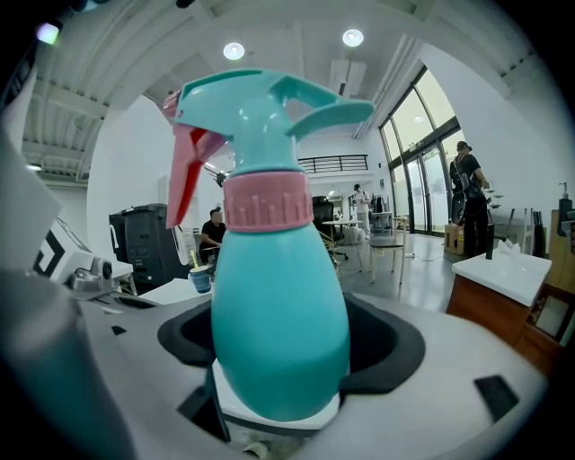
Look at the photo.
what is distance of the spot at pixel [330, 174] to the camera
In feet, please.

Roughly 17.7 feet.

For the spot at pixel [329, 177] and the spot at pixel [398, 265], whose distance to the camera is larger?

The spot at pixel [329, 177] is the farther one.

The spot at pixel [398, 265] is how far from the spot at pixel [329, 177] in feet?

They're about 15.6 feet apart.

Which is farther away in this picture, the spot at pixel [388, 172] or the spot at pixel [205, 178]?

Looks like the spot at pixel [388, 172].

